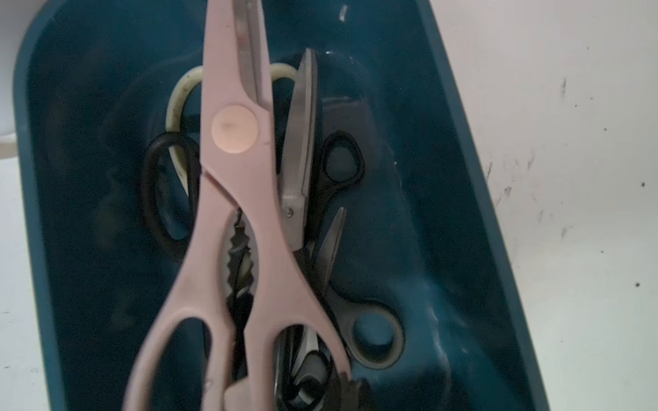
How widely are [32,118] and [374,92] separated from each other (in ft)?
0.51

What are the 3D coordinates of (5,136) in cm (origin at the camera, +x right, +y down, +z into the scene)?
(-18.6, -3.7, 18.7)

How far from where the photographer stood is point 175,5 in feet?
0.49

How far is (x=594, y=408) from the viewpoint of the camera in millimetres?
158

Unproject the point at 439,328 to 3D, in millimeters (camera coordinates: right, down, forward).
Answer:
(61, 63, 160)

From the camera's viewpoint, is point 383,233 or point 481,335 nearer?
point 481,335

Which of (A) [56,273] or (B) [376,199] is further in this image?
(B) [376,199]

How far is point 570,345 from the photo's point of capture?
0.537ft

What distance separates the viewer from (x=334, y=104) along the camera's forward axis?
0.599 ft

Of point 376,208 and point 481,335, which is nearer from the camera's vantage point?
point 481,335

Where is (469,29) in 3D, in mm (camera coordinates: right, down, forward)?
(92, -106, 196)

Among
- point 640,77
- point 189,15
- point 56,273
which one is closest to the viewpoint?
point 56,273

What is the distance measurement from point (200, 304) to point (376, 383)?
11.6 centimetres

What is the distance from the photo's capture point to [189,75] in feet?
0.60

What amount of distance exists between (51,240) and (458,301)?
0.559ft

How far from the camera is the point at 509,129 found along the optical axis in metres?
0.18

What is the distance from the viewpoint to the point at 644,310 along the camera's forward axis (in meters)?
0.17

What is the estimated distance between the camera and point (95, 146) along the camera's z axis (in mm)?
147

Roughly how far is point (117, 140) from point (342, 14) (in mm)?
130

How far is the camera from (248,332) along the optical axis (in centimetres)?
8.3

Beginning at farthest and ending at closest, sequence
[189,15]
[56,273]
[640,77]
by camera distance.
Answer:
[640,77]
[189,15]
[56,273]

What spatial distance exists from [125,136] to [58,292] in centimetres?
8.2

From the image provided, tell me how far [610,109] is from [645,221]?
6.9 centimetres
